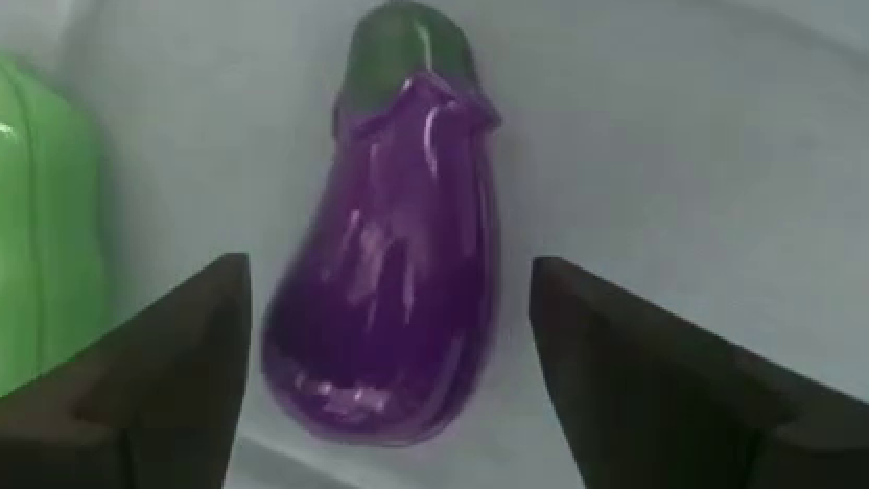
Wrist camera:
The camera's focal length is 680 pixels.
Projected onto the approach axis, the distance from the fingertips to the green cucumber located at (9, 220) comes to 0.010 metres.
From the fingertips, the distance to the purple eggplant located at (385, 264) comes to 0.007 metres.
Along its own axes, the gripper should go toward the green cucumber located at (9, 220) by 0.068 metres left and 0.006 metres up.
